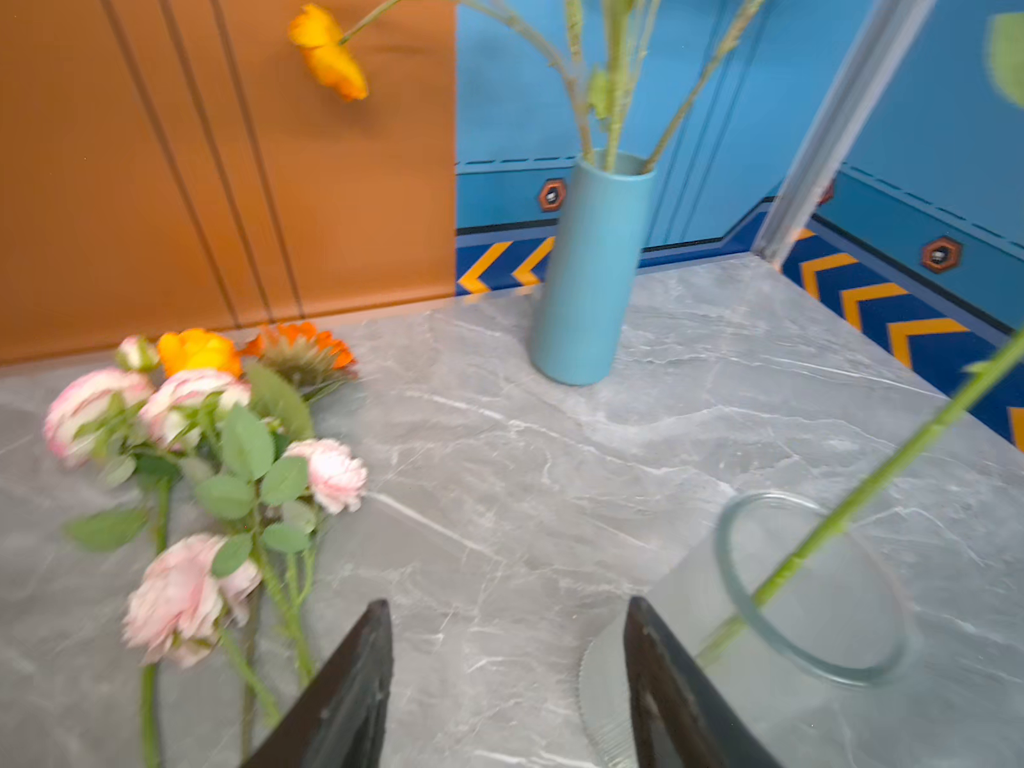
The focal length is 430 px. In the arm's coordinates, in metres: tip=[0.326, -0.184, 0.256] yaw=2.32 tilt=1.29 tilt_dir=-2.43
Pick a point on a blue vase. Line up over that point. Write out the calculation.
Blue vase: at (603, 222)
Going straight down, the gripper lands: below the picture
Gap right in the picture ≈ 0.092 m
Gap up in the picture ≈ 0.320 m
Picture right, in the arm's axes = (cos(yaw), sin(yaw)) = (cos(2.32), sin(2.32)) = (-0.681, 0.732)
Picture up, in the arm's axes = (-sin(yaw), cos(yaw)) = (-0.732, -0.681)
Move = gap right × picture right + gap up × picture up = 0.092 × (-0.681, 0.732) + 0.320 × (-0.732, -0.681) = (-0.297, -0.151) m
Target = tip + move = (0.326, -0.184) + (-0.297, -0.151) = (0.029, -0.335) m
Length of the move = √((-0.297)² + (-0.151)²) = 0.333 m
Already lined up (within 0.02 m)? 0.333 ≥ 0.02, so no
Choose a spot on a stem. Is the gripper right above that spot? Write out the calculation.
Stem: at (736, 33)
Going straight down, the gripper lands: below the picture
Gap right in the picture ≈ 0.174 m
Gap up in the picture ≈ 0.378 m
Picture right, in the arm's axes = (cos(yaw), sin(yaw)) = (cos(2.32), sin(2.32)) = (-0.681, 0.732)
Picture up, in the arm's axes = (-sin(yaw), cos(yaw)) = (-0.732, -0.681)
Move = gap right × picture right + gap up × picture up = 0.174 × (-0.681, 0.732) + 0.378 × (-0.732, -0.681) = (-0.395, -0.130) m
Target = tip + move = (0.326, -0.184) + (-0.395, -0.130) = (-0.069, -0.314) m
Length of the move = √((-0.395)² + (-0.130)²) = 0.416 m
Lined up (within 0.02 m)? 0.416 ≥ 0.02, so no
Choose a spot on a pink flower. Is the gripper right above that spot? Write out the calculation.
Pink flower: at (176, 601)
Going straight down, the gripper lands: below the picture
Gap right in the picture ≈ -0.181 m
Gap up in the picture ≈ 0.073 m
Picture right, in the arm's axes = (cos(yaw), sin(yaw)) = (cos(2.32), sin(2.32)) = (-0.681, 0.732)
Picture up, in the arm's axes = (-sin(yaw), cos(yaw)) = (-0.732, -0.681)
Move = gap right × picture right + gap up × picture up = -0.181 × (-0.681, 0.732) + 0.073 × (-0.732, -0.681) = (0.070, -0.182) m
Target = tip + move = (0.326, -0.184) + (0.070, -0.182) = (0.396, -0.366) m
Length of the move = √(0.070² + (-0.182)²) = 0.195 m
Lined up (within 0.02 m)? 0.195 ≥ 0.02, so no
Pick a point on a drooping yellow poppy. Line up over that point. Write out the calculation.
Drooping yellow poppy: at (313, 27)
Going straight down, the gripper lands: below the picture
Gap right in the picture ≈ -0.149 m
Gap up in the picture ≈ 0.372 m
Picture right, in the arm's axes = (cos(yaw), sin(yaw)) = (cos(2.32), sin(2.32)) = (-0.681, 0.732)
Picture up, in the arm's axes = (-sin(yaw), cos(yaw)) = (-0.732, -0.681)
Move = gap right × picture right + gap up × picture up = -0.149 × (-0.681, 0.732) + 0.372 × (-0.732, -0.681) = (-0.171, -0.362) m
Target = tip + move = (0.326, -0.184) + (-0.171, -0.362) = (0.155, -0.546) m
Length of the move = √((-0.171)² + (-0.362)²) = 0.400 m
Already lined up (within 0.02 m)? 0.400 ≥ 0.02, so no
